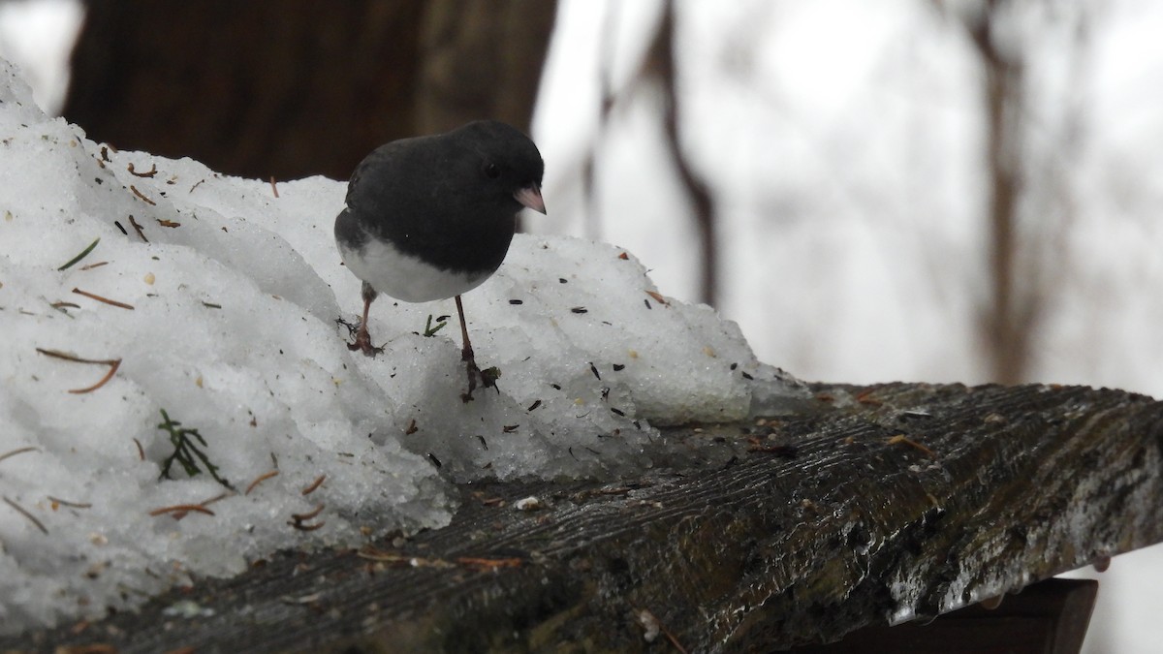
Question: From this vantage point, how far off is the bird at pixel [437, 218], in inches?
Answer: 24.1in

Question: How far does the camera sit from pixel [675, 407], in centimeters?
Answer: 66.7cm

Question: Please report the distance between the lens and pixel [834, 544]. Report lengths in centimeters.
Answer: 55.6cm

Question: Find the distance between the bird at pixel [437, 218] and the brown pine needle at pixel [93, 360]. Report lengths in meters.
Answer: 0.145m

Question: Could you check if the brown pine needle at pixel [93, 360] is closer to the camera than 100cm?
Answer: yes

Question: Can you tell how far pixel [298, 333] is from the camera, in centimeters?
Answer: 58.4cm

